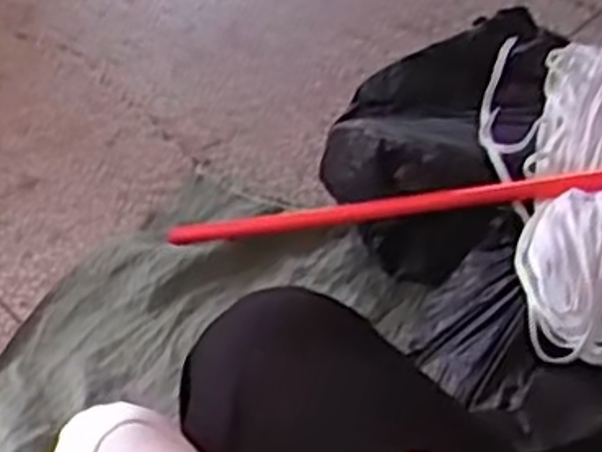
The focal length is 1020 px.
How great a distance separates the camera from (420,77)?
4.099ft

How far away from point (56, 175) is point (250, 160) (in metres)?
0.270

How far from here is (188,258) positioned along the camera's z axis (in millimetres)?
1226

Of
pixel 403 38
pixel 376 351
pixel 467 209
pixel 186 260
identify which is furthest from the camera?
pixel 403 38

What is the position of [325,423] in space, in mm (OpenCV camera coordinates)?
(15, 121, 633)

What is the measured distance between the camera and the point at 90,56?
1.555 metres

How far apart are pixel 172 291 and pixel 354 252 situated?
22.4 cm

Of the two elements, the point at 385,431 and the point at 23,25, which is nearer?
the point at 385,431

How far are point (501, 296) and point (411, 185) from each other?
0.194m

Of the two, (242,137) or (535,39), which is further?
(242,137)

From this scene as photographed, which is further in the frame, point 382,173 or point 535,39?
point 535,39

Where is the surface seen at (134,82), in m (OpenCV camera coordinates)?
(-0.247, -0.213, 1.505)

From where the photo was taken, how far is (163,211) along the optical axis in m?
1.354

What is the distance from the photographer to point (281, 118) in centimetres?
141.3

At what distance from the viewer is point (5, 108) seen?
1483mm

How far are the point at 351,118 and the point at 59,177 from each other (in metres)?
0.422

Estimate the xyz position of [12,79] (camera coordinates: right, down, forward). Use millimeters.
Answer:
(-438, -223, 1527)

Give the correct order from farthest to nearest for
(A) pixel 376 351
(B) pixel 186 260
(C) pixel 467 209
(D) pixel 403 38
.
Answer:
(D) pixel 403 38 > (B) pixel 186 260 > (C) pixel 467 209 > (A) pixel 376 351

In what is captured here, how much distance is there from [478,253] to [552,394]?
0.710 feet

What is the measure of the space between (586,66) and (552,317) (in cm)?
36.3

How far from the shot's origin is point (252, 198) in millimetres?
1320

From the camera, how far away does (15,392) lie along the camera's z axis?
112.8cm

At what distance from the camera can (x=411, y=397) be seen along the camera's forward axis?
0.638 metres
